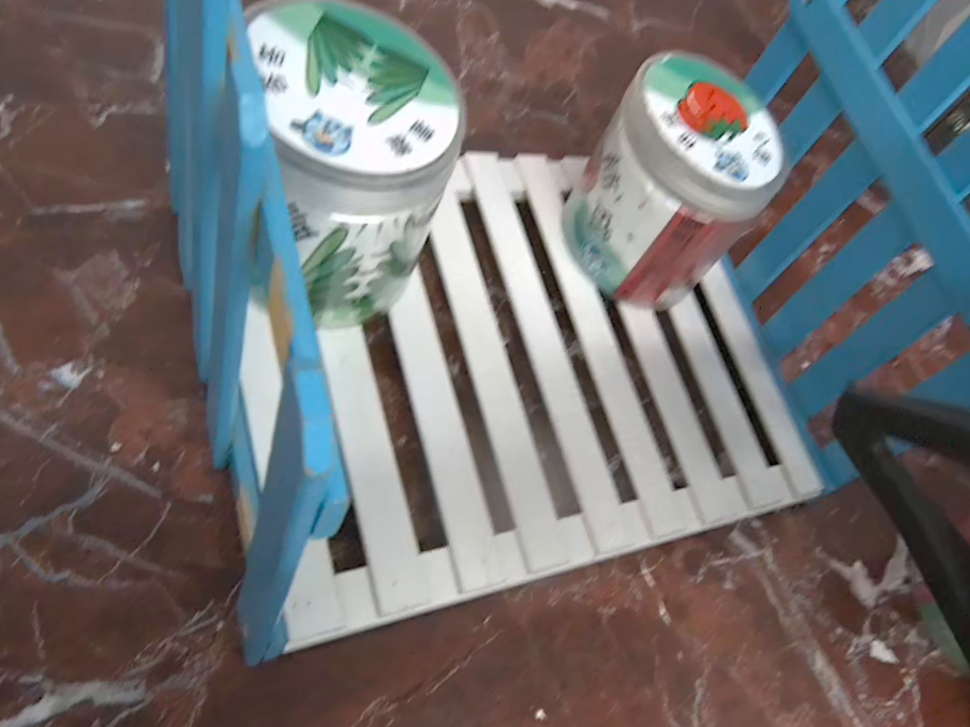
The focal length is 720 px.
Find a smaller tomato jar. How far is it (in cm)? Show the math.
Location: (687, 171)
Edge pixels: (600, 145), (747, 228)
Apparent size = √((747 - 600)² + (228 - 145)²) = 169 px
Real size ≈ 7.8 cm
Depth = focal length · real size / apparent size = 720 · 7.8 / 169 = 33.2 cm
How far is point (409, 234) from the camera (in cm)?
27.6
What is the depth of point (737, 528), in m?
0.371
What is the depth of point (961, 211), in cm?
30.8
